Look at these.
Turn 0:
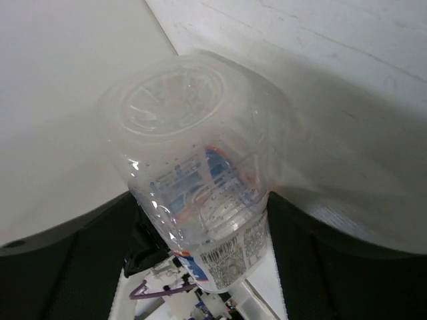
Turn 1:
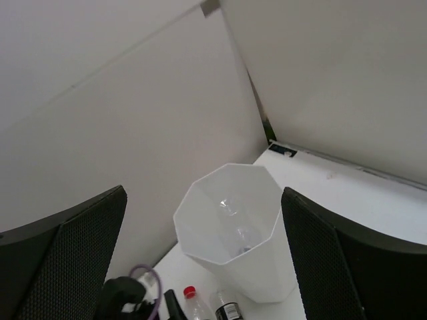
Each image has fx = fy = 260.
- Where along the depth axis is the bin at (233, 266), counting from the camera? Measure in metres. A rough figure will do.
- 0.41 m
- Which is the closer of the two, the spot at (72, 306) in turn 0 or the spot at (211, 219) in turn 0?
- The spot at (72, 306) in turn 0
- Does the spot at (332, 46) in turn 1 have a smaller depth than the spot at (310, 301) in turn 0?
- No
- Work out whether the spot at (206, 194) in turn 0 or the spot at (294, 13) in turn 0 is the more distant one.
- The spot at (206, 194) in turn 0
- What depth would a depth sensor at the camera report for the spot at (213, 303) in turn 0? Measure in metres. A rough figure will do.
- 1.07 m
